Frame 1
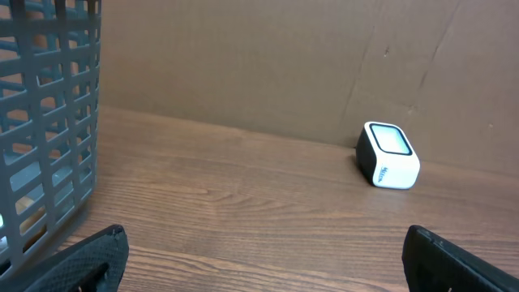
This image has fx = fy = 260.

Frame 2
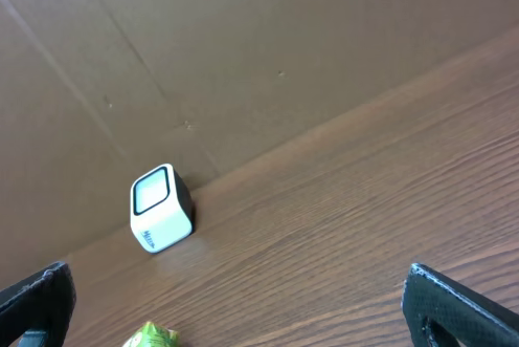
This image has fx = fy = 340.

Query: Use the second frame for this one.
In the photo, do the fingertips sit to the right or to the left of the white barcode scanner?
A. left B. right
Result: B
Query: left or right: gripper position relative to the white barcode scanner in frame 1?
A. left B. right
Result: A
